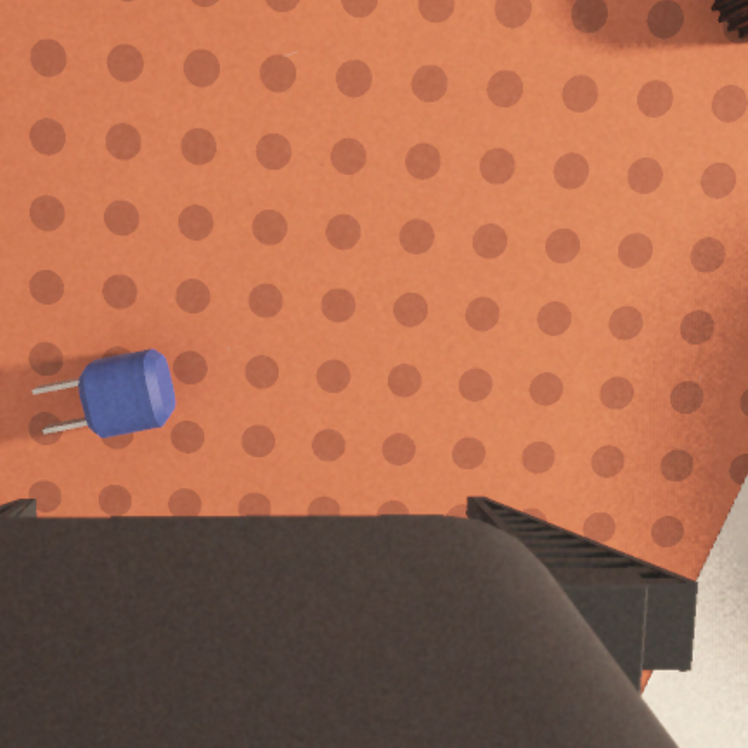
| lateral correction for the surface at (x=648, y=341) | right |
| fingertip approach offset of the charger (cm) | 6.4 |
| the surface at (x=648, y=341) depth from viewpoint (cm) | 24.7 |
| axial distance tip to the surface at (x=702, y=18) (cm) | 8.6 |
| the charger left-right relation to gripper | left |
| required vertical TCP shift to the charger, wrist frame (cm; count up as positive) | 1.1 |
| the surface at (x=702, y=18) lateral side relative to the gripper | right |
